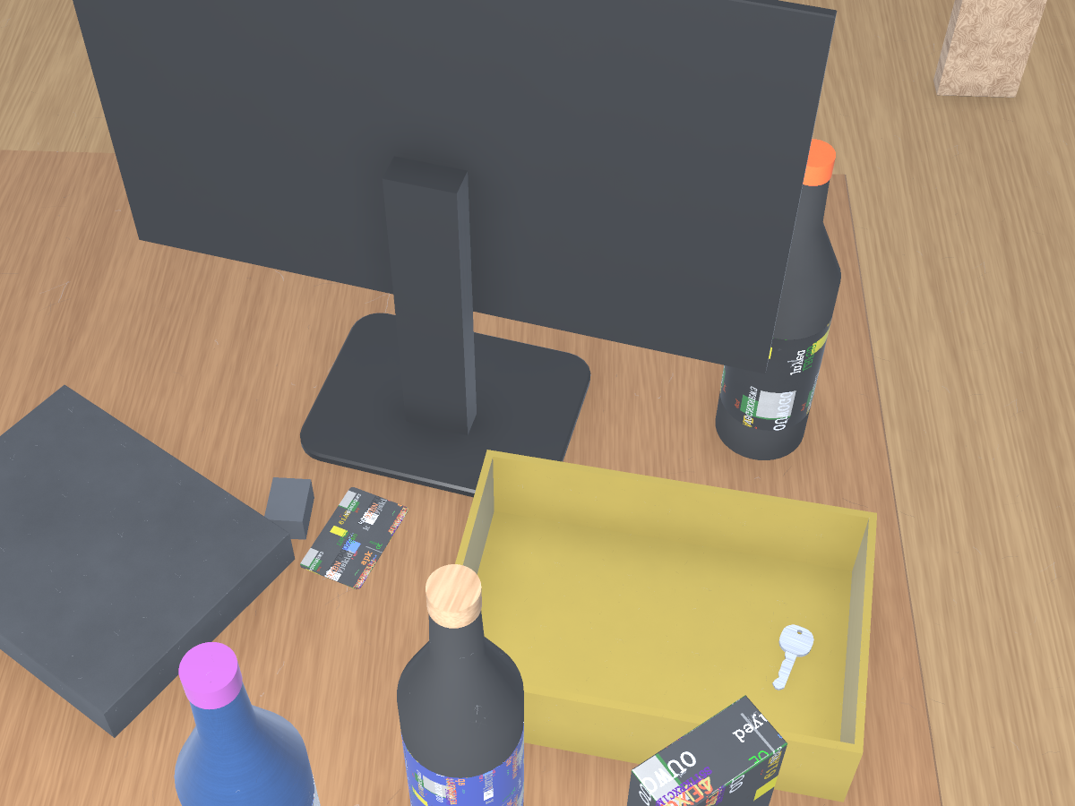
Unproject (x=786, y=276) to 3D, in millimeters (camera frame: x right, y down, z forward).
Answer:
(183, -93, 1064)

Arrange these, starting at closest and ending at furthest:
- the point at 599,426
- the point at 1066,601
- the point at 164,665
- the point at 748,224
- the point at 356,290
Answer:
the point at 748,224, the point at 164,665, the point at 599,426, the point at 356,290, the point at 1066,601

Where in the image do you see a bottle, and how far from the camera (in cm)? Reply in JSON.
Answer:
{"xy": [798, 338], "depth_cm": 110.1}

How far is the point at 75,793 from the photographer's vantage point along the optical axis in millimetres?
1021

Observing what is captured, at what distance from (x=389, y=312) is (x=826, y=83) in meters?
1.729

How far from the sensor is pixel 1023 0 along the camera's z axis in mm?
2618

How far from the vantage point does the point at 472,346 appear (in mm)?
1162

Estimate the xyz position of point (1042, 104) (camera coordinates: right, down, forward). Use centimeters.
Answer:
(96.5, -57.1, 277.6)

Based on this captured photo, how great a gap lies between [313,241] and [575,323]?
0.214 metres

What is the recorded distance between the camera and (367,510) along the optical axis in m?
1.179

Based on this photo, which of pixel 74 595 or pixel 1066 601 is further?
pixel 1066 601

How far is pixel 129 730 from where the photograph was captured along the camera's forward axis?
3.455 ft

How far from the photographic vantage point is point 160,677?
1062 mm

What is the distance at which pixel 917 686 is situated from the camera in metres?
1.081

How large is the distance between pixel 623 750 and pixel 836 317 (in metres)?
0.486

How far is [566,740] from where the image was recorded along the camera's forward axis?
3.391 ft

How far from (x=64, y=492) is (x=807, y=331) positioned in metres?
0.591

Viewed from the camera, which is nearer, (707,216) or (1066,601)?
(707,216)
